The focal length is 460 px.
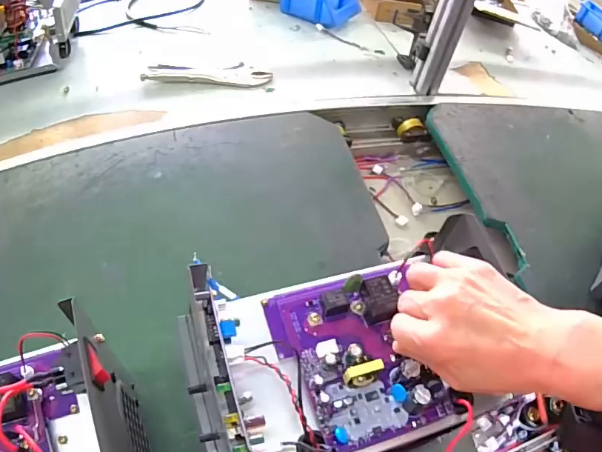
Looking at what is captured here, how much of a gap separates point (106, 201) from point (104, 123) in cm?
16.9

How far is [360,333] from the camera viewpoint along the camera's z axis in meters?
0.334

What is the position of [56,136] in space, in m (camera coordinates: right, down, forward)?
(-0.381, -0.153, 0.629)

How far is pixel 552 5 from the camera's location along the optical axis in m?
1.141

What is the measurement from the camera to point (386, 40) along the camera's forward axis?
2.832 feet

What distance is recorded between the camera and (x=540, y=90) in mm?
857

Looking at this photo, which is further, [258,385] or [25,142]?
[25,142]

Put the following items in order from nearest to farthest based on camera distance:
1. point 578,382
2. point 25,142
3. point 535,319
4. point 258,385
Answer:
point 578,382
point 535,319
point 258,385
point 25,142

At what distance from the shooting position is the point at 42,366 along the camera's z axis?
0.292 metres

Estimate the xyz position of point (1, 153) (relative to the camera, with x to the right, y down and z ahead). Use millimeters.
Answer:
(-472, -134, 600)

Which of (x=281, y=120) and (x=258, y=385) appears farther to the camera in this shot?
(x=281, y=120)

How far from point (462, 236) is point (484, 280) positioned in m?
0.089

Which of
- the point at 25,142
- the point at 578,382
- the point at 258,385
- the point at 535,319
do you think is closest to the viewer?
the point at 578,382

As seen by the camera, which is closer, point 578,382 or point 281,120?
point 578,382

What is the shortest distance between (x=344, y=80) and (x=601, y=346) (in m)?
0.643

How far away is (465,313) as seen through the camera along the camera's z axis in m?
0.255

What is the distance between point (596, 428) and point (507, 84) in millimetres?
781

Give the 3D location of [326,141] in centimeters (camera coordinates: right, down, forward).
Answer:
(3.6, -12.3, 65.2)

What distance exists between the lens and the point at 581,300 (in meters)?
0.521

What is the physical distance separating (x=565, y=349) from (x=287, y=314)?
0.203 m

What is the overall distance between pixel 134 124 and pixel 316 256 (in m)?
0.355

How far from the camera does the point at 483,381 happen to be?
248 mm

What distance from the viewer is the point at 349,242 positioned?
0.554m
